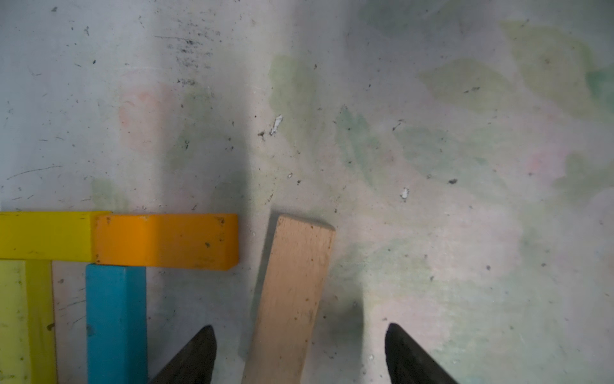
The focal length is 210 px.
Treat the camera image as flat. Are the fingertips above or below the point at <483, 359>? above
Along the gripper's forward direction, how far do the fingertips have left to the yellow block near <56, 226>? 0.05 metres
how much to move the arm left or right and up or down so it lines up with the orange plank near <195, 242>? left: 0.06 metres / up: 0.02 metres
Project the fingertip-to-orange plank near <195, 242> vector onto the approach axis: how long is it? 0.03 metres
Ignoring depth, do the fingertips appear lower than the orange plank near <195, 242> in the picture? yes
